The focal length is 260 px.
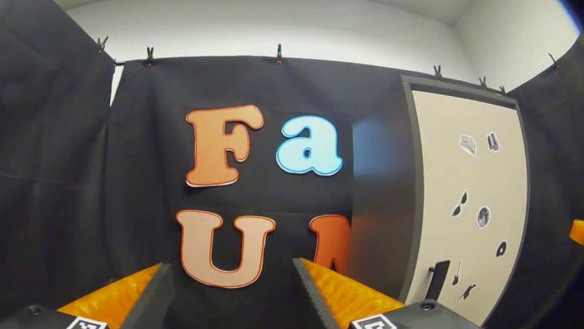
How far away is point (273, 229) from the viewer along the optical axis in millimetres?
817

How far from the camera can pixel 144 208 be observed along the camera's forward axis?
0.824 m

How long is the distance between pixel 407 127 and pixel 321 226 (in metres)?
0.495

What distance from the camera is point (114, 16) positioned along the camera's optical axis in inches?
56.40

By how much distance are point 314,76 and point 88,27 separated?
7.060ft

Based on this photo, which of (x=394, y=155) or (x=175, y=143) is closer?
(x=394, y=155)

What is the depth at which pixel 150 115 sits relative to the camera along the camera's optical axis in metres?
0.898

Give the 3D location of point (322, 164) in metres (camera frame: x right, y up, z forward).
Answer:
(0.110, -0.003, 0.889)

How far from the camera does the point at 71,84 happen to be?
1.843 ft

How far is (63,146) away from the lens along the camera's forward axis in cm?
54.8

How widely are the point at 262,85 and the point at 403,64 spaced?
1218 mm

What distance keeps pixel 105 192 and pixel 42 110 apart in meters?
0.479

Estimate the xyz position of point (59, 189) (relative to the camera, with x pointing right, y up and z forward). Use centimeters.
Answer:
(-69.9, -10.5, 52.2)

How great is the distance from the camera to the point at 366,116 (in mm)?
666

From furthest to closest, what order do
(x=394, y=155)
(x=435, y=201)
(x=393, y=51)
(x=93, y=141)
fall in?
(x=393, y=51)
(x=93, y=141)
(x=394, y=155)
(x=435, y=201)

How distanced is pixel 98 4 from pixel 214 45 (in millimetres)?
1536

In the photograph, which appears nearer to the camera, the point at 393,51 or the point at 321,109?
the point at 321,109

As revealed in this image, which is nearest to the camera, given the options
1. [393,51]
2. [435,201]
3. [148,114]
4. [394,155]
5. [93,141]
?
[435,201]

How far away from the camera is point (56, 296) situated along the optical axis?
395mm

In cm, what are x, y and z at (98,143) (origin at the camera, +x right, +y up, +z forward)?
(-75.7, 8.6, 77.6)

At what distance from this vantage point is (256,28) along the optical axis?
151.5cm

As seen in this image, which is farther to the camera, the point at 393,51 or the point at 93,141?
the point at 393,51

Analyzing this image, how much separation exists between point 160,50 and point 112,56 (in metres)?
0.265
